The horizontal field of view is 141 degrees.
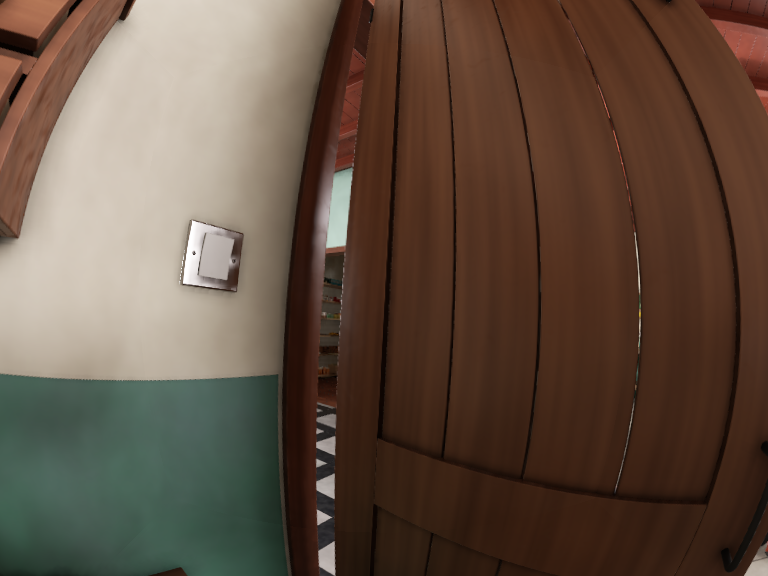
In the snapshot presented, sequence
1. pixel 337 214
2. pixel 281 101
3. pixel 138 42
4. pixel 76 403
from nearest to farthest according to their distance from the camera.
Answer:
pixel 76 403, pixel 138 42, pixel 281 101, pixel 337 214

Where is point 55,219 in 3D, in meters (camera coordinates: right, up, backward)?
(-0.352, 0.073, -0.193)

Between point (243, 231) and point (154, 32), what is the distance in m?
0.348

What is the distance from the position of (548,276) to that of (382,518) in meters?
0.432

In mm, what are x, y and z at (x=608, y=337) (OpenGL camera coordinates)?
(218, -48, -245)

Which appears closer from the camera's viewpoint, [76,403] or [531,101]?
[76,403]

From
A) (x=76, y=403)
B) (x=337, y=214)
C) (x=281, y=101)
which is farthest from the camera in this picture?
(x=337, y=214)

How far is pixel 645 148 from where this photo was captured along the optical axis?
0.729 ft

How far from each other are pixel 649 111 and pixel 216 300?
584 mm

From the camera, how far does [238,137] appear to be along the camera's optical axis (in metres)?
0.397

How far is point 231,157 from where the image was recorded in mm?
391

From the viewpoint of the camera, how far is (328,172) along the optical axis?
1.804 ft

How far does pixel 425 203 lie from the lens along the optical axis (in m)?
0.425

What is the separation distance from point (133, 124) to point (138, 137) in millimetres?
20

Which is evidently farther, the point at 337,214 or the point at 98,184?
the point at 337,214

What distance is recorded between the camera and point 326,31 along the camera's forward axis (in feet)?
1.771

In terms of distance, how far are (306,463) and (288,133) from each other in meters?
0.582

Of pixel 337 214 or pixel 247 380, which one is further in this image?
pixel 337 214

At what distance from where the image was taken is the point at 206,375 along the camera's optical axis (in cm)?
36.0

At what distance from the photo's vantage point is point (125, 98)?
24.1cm

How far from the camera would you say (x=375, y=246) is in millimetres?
474

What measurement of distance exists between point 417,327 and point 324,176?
32.7 cm

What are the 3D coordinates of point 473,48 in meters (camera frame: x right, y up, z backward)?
(0.145, 0.389, -0.387)
